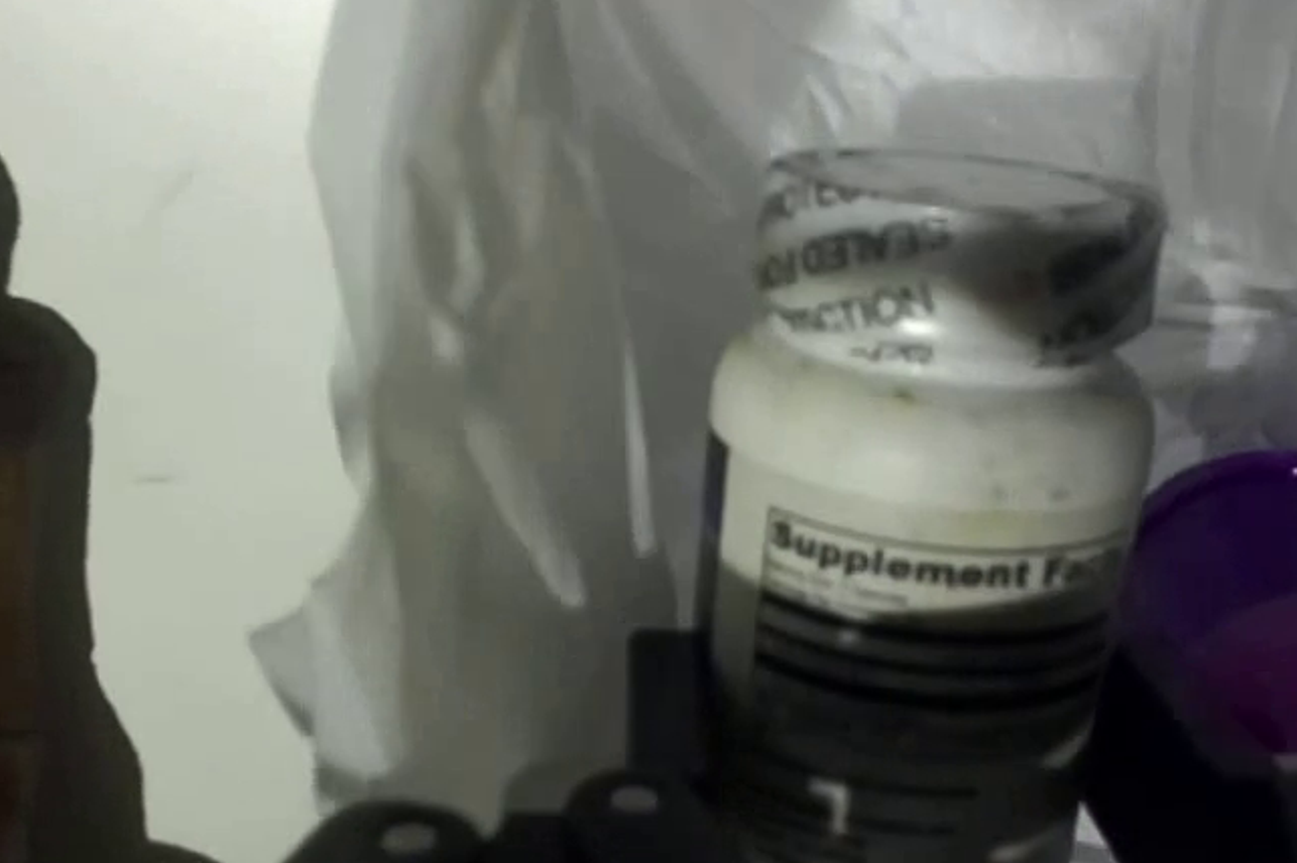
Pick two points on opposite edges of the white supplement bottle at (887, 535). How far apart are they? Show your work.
Real size ≈ 4.3 cm
Edges: (705, 515), (1126, 562)
Size in the image = √((1126 - 705)² + (562 - 515)²) = 424 px
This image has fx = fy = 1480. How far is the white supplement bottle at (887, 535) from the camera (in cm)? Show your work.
Distance from the camera = focal length × real size / size in the image = 1480 × 4.3 / 424 = 15.0 cm
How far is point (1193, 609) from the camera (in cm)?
19.6
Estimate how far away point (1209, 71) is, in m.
0.191
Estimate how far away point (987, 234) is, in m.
0.137
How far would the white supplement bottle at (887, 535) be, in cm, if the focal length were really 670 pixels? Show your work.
Distance from the camera = focal length × real size / size in the image = 670 × 4.3 / 424 = 6.8 cm
